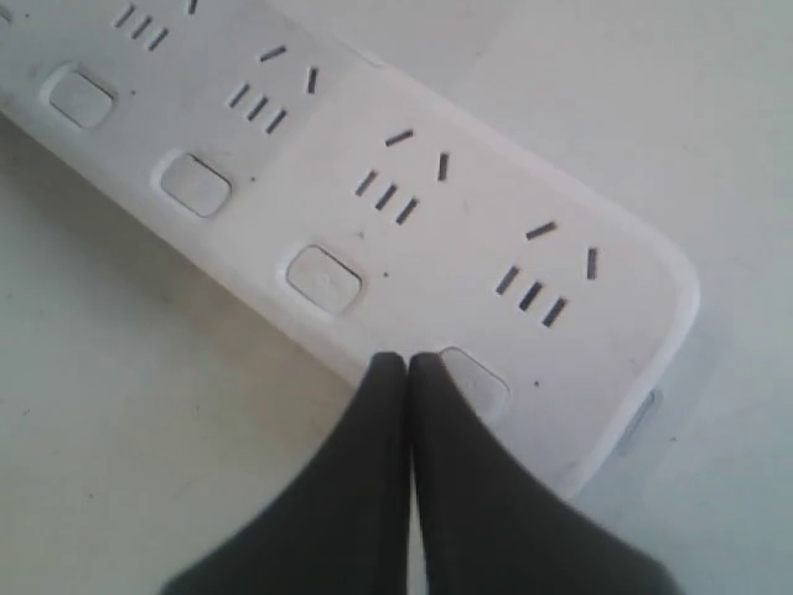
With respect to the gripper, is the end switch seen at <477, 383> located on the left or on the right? right
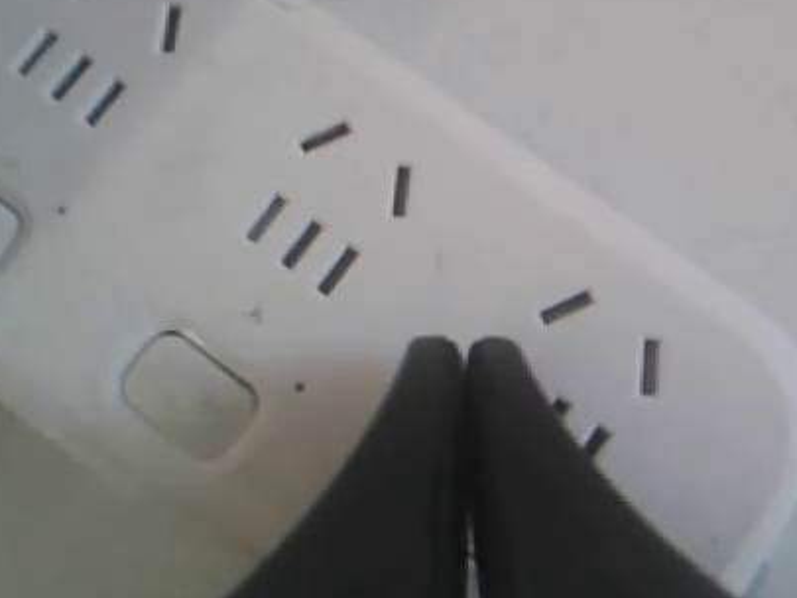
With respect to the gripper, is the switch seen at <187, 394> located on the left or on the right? left
